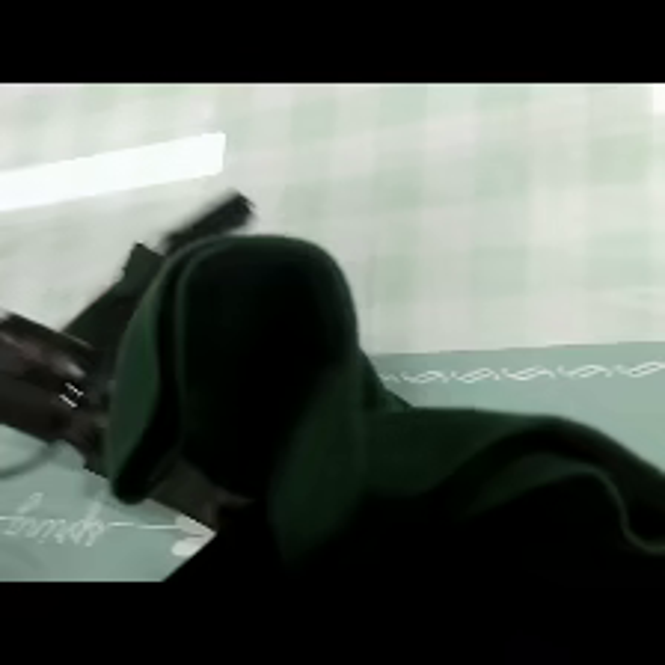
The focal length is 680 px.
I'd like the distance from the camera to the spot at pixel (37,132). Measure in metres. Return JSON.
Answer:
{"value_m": 0.692}
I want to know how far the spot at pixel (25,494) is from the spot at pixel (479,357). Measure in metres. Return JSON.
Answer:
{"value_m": 0.377}
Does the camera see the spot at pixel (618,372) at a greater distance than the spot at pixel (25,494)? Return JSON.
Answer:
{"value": false}
